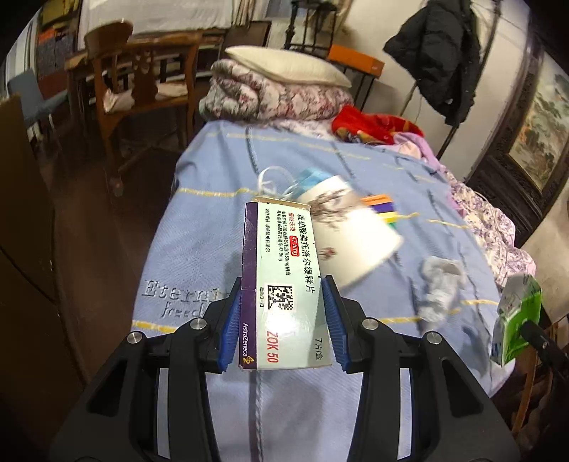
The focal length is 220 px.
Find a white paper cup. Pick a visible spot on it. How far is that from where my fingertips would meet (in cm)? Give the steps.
Where the fingertips would meet: at (284, 284), depth ≈ 13.1 cm
White paper cup: at (350, 236), depth ≈ 16.9 cm
Ahead = object depth - fingertip depth = 16.9 - 13.1 = 3.8 cm
Right of the fingertips ≈ 5.2 cm
Down from the fingertips ≈ -2.7 cm
Straight-line distance = sqrt(ahead^2 + right^2 + down^2) = sqrt(3.8^2 + 5.2^2 + (-2.7)^2) = 7.0 cm
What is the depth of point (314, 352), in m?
0.10
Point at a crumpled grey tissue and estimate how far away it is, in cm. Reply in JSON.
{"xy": [441, 284], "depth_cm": 18.2}
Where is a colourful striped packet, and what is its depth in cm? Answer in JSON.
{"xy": [382, 208], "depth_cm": 22.0}
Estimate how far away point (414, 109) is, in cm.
114.3
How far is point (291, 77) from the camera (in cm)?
81.2
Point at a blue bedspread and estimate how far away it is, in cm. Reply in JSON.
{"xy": [199, 256], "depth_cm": 18.6}
